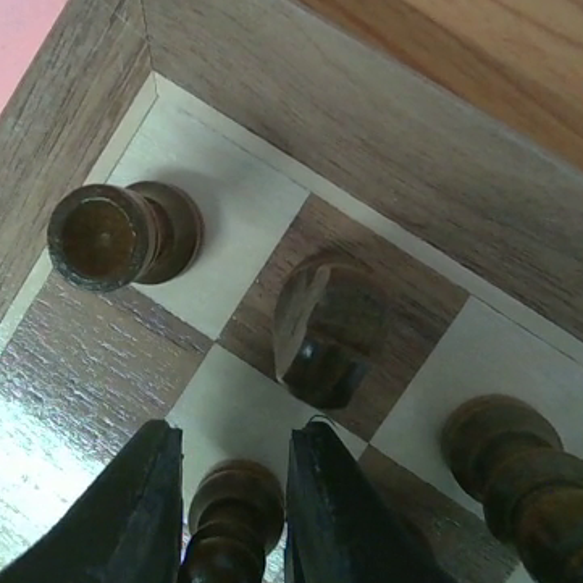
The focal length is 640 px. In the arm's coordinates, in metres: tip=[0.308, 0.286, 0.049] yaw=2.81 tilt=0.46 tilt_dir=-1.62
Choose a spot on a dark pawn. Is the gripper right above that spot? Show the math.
Dark pawn: pixel (230, 543)
Spot straight below the gripper: (249, 434)
Offset right in the picture ~ -0.001 m
Offset up in the picture ~ -0.008 m
Picture right, in the arm's axes = (cos(yaw), sin(yaw)) = (cos(2.81), sin(2.81)) = (-0.946, 0.326)
Picture up, in the arm's axes = (-sin(yaw), cos(yaw)) = (-0.326, -0.946)
Move = offset right * picture right + offset up * picture up = -0.001 * (-0.946, 0.326) + (-0.008) * (-0.326, -0.946) = (0.004, 0.007) m
Target = tip + move = (0.308, 0.286) + (0.004, 0.007) = (0.312, 0.293) m
Length of the move = sqrt(0.004**2 + 0.007**2) = 0.008 m
Lined up (within 0.02 m)? 0.008 < 0.02, so yes
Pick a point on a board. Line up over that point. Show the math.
Board: pixel (264, 107)
Spot straight below the gripper: (249, 434)
Offset right in the picture ~ 0.002 m
Offset up in the picture ~ 0.055 m
Picture right, in the arm's axes = (cos(yaw), sin(yaw)) = (cos(2.81), sin(2.81)) = (-0.946, 0.326)
Picture up, in the arm's axes = (-sin(yaw), cos(yaw)) = (-0.326, -0.946)
Move = offset right * picture right + offset up * picture up = 0.002 * (-0.946, 0.326) + 0.055 * (-0.326, -0.946) = (-0.020, -0.051) m
Target = tip + move = (0.308, 0.286) + (-0.020, -0.051) = (0.288, 0.235) m
Length of the move = sqrt((-0.020)**2 + (-0.051)**2) = 0.055 m
Lined up before the move (within 0.02 m)? 0.055 >= 0.02, so no
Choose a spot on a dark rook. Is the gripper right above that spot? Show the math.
Dark rook: pixel (112, 236)
Spot straight below the gripper: (249, 434)
Offset right in the picture ~ -0.014 m
Offset up in the picture ~ 0.034 m
Picture right, in the arm's axes = (cos(yaw), sin(yaw)) = (cos(2.81), sin(2.81)) = (-0.946, 0.326)
Picture up, in the arm's axes = (-sin(yaw), cos(yaw)) = (-0.326, -0.946)
Move = offset right * picture right + offset up * picture up = -0.014 * (-0.946, 0.326) + 0.034 * (-0.326, -0.946) = (0.002, -0.037) m
Target = tip + move = (0.308, 0.286) + (0.002, -0.037) = (0.310, 0.249) m
Length of the move = sqrt(0.002**2 + (-0.037)**2) = 0.037 m
Lined up (within 0.02 m)? 0.037 >= 0.02, so no
